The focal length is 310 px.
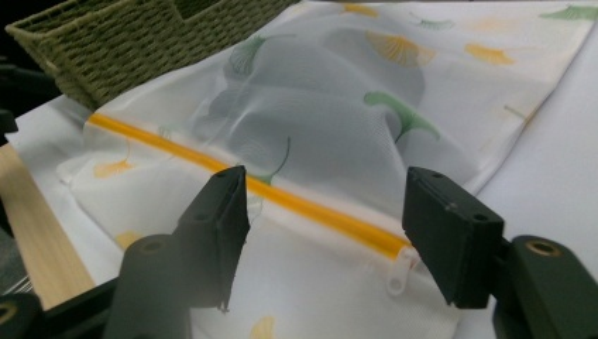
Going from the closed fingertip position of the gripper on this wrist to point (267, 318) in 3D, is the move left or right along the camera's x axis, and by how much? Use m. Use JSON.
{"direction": "left", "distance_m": 0.027}

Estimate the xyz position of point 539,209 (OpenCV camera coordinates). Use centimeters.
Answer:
(14.1, 2.4, 17.8)

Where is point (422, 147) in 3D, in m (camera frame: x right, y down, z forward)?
(0.087, -0.015, 0.214)

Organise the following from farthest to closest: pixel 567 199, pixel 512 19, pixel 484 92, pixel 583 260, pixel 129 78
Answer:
1. pixel 129 78
2. pixel 512 19
3. pixel 484 92
4. pixel 567 199
5. pixel 583 260

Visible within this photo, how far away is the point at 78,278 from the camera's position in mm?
250

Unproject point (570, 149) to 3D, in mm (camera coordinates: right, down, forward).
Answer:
(179, -13, 200)

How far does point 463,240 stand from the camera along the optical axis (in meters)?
0.07

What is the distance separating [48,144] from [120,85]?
5.94 inches

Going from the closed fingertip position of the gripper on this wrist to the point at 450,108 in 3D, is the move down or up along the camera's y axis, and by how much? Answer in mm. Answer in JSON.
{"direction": "up", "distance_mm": 57}

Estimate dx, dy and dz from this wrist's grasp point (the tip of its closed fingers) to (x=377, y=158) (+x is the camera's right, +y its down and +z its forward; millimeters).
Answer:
(41, -13, 81)

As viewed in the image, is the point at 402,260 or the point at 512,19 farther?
the point at 512,19

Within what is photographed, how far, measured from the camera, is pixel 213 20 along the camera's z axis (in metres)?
0.44

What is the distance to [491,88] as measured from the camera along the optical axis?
0.839ft

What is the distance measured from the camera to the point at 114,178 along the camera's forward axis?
291 mm

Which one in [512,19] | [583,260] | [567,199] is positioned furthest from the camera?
[512,19]

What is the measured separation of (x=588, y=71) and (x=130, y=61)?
1.518ft

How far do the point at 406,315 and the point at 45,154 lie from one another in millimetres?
469

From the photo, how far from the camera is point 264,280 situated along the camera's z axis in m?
0.19

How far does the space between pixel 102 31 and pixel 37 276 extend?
26.4cm

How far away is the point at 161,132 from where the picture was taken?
0.969 feet

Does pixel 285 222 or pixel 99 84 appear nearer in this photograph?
pixel 285 222

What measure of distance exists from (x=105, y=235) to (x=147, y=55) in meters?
0.24

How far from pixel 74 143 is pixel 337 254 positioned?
399mm

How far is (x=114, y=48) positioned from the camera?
0.36 meters

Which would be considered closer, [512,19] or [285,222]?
[285,222]

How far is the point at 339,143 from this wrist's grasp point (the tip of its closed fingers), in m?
0.10

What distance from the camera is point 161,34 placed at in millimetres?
394
